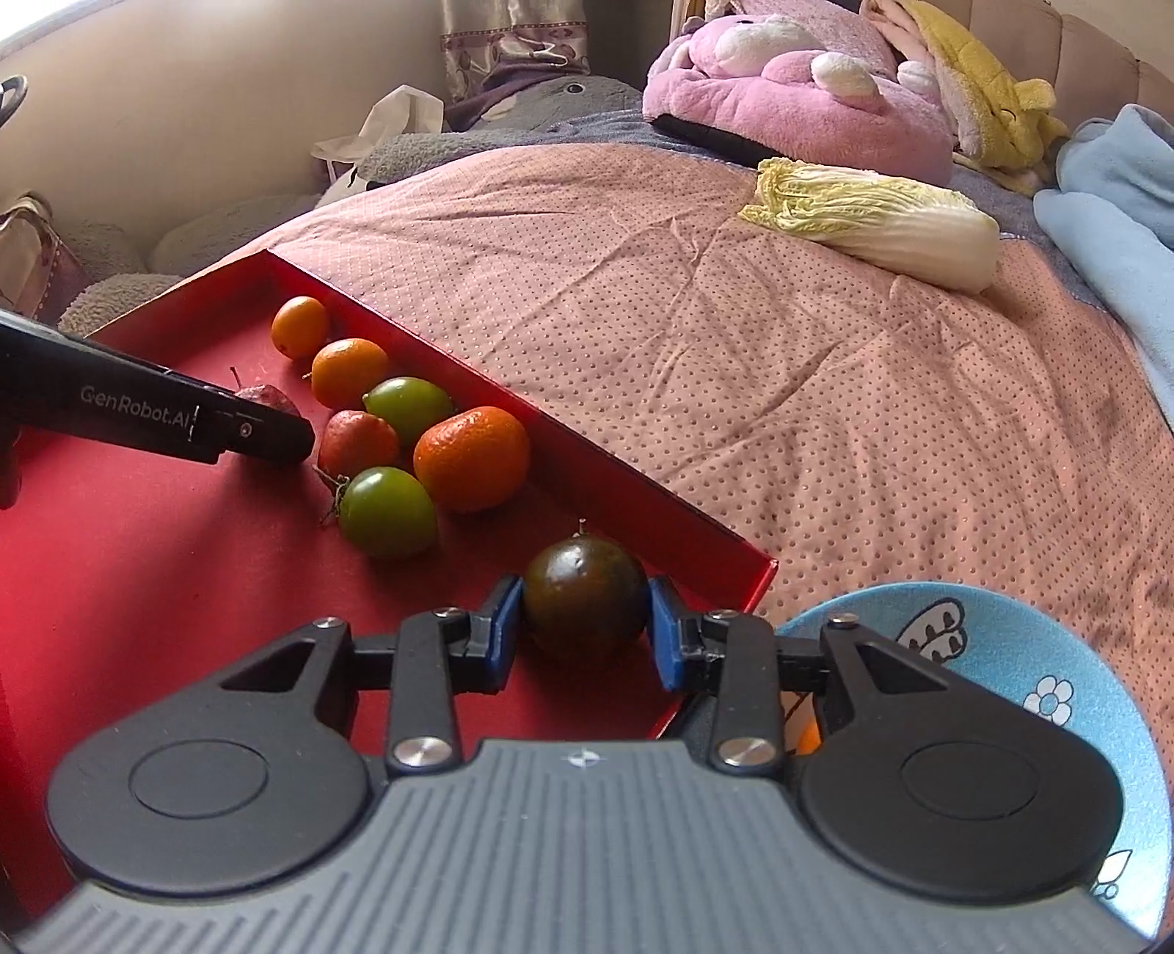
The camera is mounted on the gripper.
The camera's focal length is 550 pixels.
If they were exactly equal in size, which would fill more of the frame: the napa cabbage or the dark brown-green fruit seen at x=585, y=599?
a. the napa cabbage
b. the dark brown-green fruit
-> b. the dark brown-green fruit
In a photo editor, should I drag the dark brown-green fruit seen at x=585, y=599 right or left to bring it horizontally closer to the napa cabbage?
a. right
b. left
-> a. right
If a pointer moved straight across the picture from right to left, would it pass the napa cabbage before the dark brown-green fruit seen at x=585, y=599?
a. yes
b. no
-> a. yes
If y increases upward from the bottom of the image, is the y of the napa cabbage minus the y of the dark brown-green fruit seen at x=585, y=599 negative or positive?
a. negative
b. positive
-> b. positive
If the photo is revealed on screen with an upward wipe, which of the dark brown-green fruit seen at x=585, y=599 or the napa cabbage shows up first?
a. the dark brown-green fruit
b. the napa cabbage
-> a. the dark brown-green fruit
